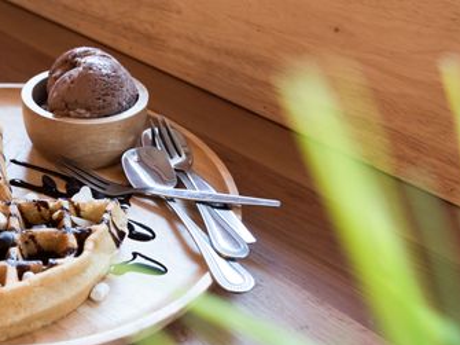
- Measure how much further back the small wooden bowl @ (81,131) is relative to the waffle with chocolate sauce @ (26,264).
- 0.105 m
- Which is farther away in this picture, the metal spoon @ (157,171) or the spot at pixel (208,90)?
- the spot at pixel (208,90)
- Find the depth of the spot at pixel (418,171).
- 0.674 m
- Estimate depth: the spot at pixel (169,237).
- 0.615 m
